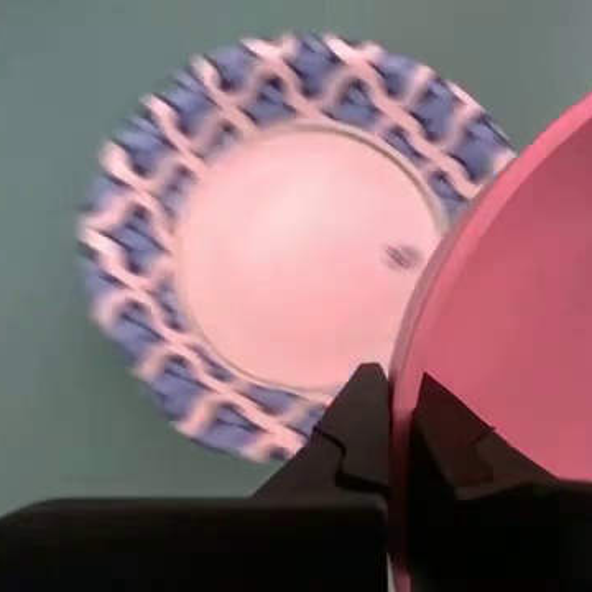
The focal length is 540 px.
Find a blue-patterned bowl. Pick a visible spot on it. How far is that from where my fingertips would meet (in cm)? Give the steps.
Where the fingertips would meet: at (383, 392), depth ≈ 10.9 cm
Blue-patterned bowl: at (265, 97), depth ≈ 23.9 cm
Ahead = object depth − fingertip depth = 23.9 − 10.9 = 13.0 cm
Right of the fingertips ≈ -4.0 cm
Down from the fingertips ≈ -11.0 cm
Distance = √(ahead² + right² + down²) = √(13.0² + (-4.0)² + (-11.0)²) = 17.5 cm
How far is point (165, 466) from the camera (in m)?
0.236
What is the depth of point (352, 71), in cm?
23.8
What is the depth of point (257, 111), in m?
0.241
